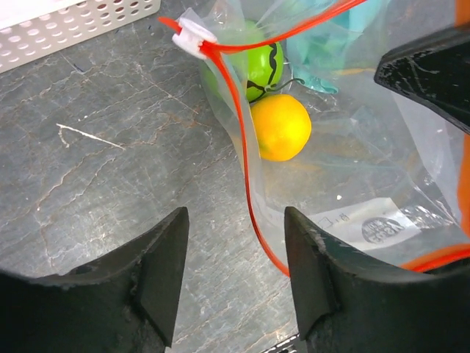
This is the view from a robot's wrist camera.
The yellow fruit is approximately 0.054 meters in width.
The depth of the bag is 0.400 meters.
